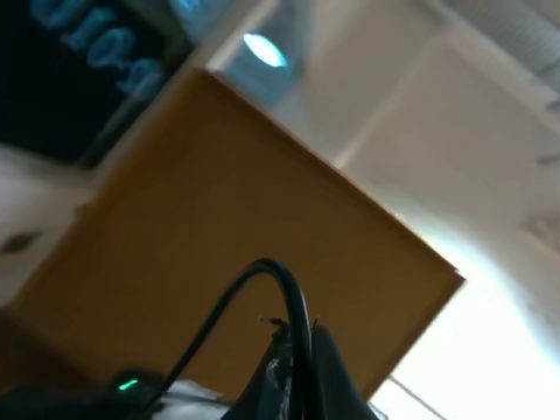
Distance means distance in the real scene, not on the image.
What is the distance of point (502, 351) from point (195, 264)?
2.177 m

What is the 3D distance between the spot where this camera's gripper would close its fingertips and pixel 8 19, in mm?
672

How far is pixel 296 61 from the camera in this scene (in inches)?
73.81

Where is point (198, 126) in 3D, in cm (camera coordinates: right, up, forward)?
(-20.0, 20.9, 96.9)

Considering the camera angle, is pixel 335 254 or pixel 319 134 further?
pixel 319 134

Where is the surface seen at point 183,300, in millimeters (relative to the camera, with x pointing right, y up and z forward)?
(-236, -224, 960)

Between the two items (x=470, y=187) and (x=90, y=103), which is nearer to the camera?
(x=90, y=103)

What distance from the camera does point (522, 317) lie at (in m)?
2.242

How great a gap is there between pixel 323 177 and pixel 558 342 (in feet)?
7.449

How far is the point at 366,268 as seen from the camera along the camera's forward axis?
90.2 cm

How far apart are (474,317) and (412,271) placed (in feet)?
5.641

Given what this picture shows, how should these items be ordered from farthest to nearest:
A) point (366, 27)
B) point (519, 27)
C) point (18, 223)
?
1. point (366, 27)
2. point (519, 27)
3. point (18, 223)

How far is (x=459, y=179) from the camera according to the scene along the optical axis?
2.254 metres

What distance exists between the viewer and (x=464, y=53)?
86.17 inches

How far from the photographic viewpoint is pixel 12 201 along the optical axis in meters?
0.748

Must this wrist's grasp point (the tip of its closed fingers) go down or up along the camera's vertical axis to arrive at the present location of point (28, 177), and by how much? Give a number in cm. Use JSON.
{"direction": "up", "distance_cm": 9.4}

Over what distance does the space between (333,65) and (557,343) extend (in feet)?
7.133

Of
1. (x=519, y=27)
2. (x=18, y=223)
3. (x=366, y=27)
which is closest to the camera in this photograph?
(x=18, y=223)

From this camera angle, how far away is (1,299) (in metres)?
0.959

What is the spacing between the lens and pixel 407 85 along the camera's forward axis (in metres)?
2.141

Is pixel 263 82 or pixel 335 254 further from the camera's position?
pixel 263 82

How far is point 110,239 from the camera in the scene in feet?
3.244

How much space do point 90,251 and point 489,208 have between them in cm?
220.7

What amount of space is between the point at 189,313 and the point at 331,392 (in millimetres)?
952

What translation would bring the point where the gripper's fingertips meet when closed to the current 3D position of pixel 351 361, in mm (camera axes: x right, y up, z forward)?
(168, -333, 811)

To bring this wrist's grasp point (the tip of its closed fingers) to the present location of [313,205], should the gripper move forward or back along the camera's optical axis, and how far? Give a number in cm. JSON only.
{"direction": "forward", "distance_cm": 82.6}

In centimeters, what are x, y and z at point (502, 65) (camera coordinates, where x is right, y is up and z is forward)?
(137.1, 89.0, 221.6)
